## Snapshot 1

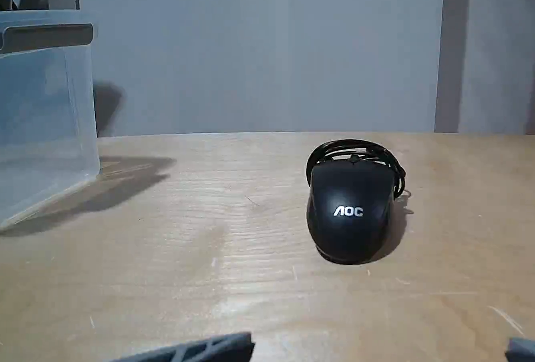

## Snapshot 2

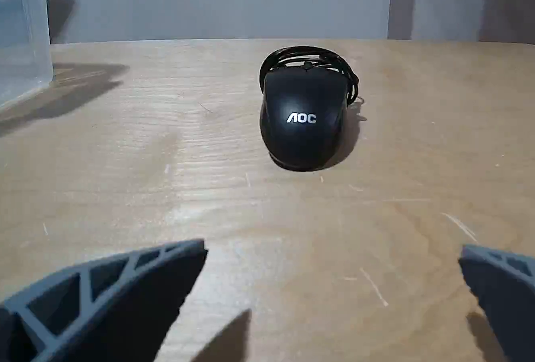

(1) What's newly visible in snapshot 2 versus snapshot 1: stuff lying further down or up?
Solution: down
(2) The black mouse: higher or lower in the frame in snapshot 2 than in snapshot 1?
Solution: higher
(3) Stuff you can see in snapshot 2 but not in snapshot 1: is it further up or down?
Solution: down
